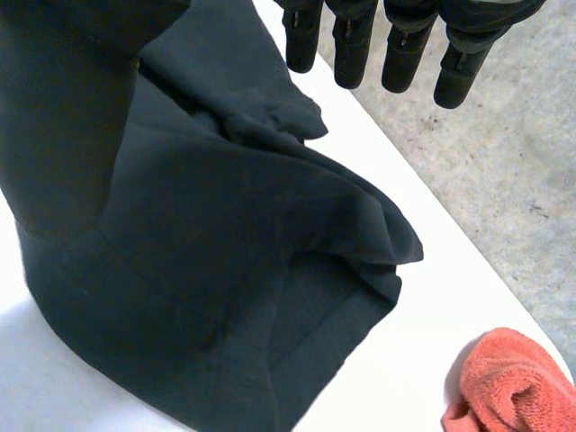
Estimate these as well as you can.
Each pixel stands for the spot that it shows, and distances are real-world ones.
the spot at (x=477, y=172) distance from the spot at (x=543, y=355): 11.9 inches
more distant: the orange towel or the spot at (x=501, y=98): The spot at (x=501, y=98)
